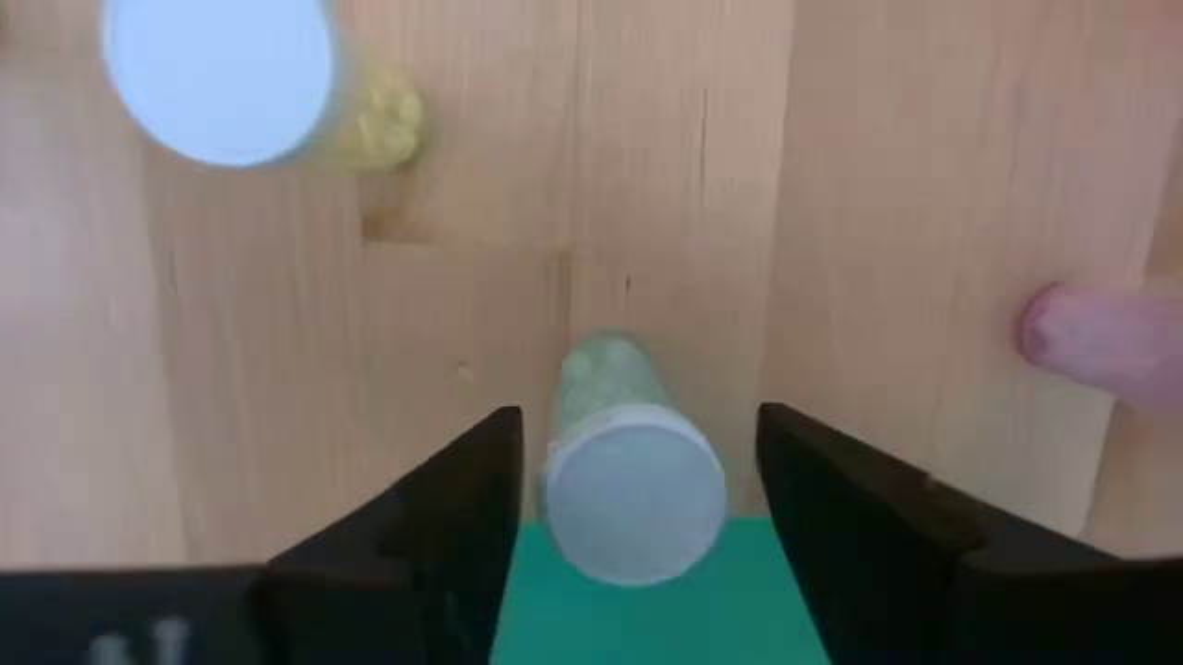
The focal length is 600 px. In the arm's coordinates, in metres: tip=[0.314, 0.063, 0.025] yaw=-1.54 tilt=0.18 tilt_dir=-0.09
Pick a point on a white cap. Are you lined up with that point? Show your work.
White cap: pixel (219, 63)
Where the gripper would land: (648, 433)
Offset right in the image ≈ -0.054 m
Offset up in the image ≈ 0.056 m
Image right, in the arm's axes = (cos(yaw), sin(yaw)) = (cos(-1.54), sin(-1.54)) = (0.031, -1.000)
Image up, in the arm's axes = (-sin(yaw), cos(yaw)) = (1.000, 0.031)
Move = offset right · image right + offset up · image up = -0.054 · (0.031, -1.000) + 0.056 · (1.000, 0.031) = (0.054, 0.056) m
Target = tip + move = (0.314, 0.063) + (0.054, 0.056) = (0.368, 0.119) m
Distance to move = √(0.054² + 0.056²) = 0.078 m
Lined up (within 0.02 m)? 0.078 ≥ 0.02, so no
